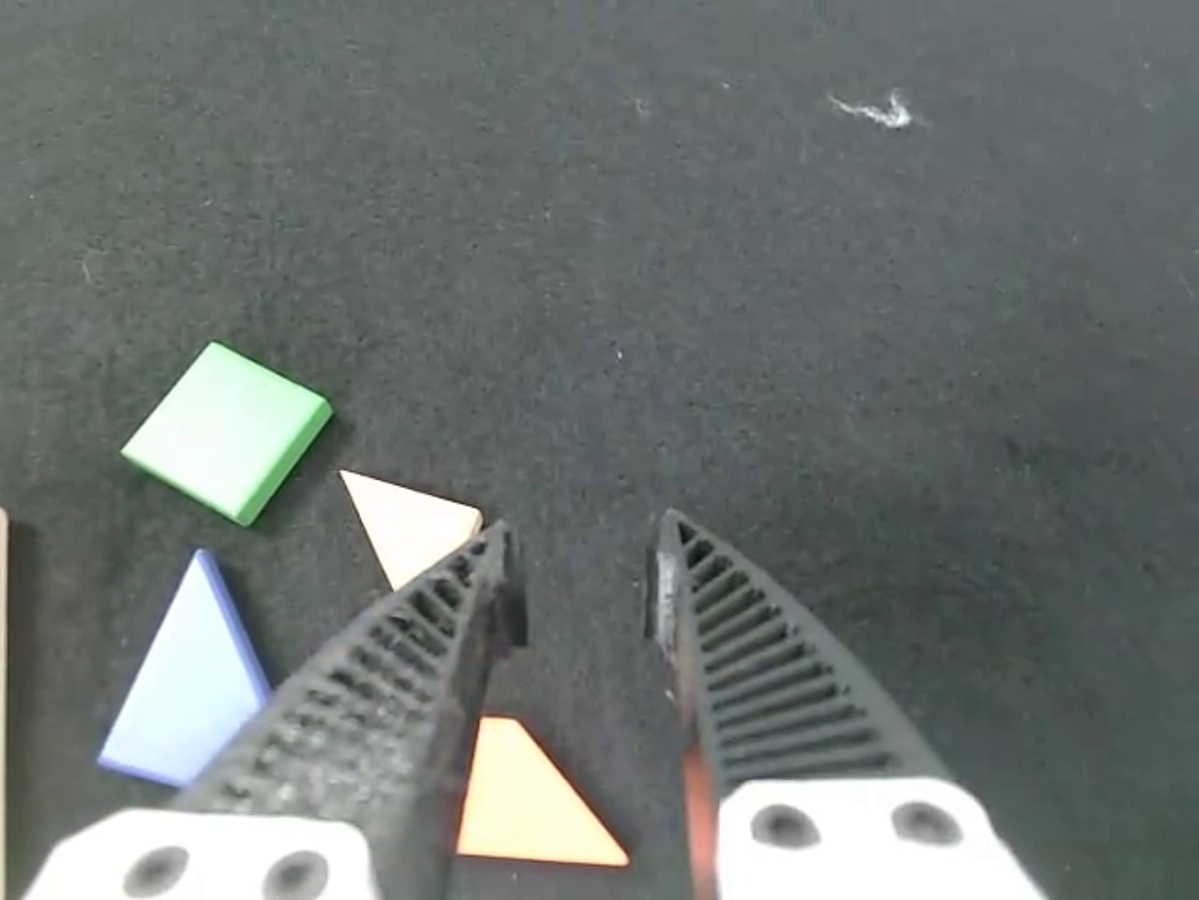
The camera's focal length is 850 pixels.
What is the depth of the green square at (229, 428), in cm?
19.8
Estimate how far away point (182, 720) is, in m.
0.176
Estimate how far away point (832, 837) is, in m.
0.074
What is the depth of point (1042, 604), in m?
0.191
